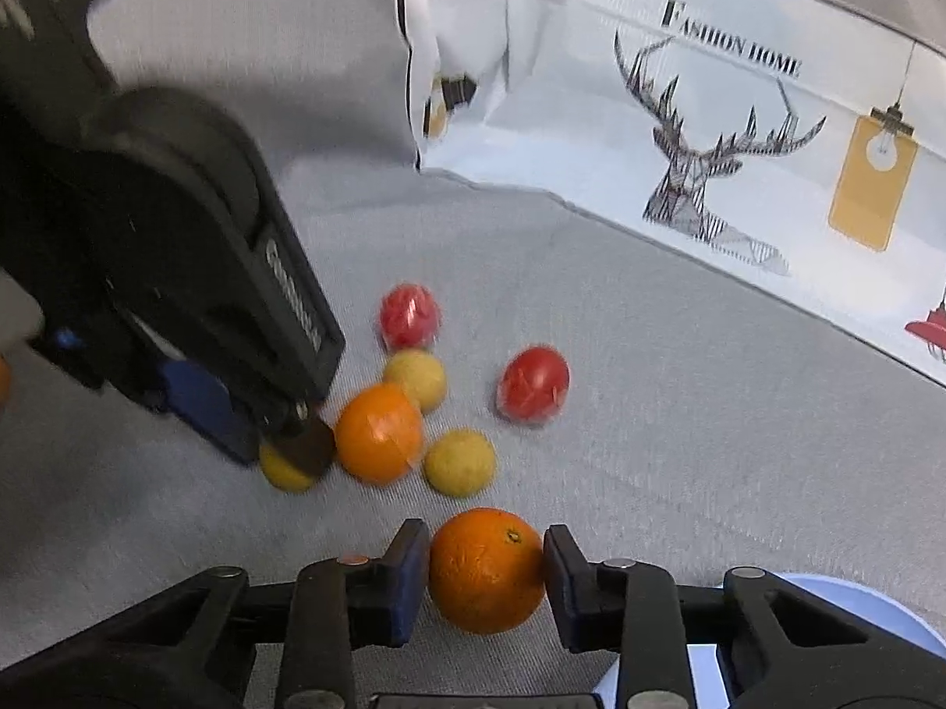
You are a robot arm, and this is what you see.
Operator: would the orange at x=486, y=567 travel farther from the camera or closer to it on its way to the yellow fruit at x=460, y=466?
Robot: farther
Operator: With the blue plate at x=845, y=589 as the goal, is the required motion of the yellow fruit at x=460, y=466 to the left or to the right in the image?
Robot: right
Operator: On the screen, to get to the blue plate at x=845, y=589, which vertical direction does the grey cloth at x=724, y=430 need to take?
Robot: down
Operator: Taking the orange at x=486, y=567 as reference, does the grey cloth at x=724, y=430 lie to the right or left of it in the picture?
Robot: right
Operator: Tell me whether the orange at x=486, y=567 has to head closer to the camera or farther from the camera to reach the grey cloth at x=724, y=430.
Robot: farther
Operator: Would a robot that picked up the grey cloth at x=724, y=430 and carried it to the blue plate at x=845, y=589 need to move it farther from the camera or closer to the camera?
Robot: closer
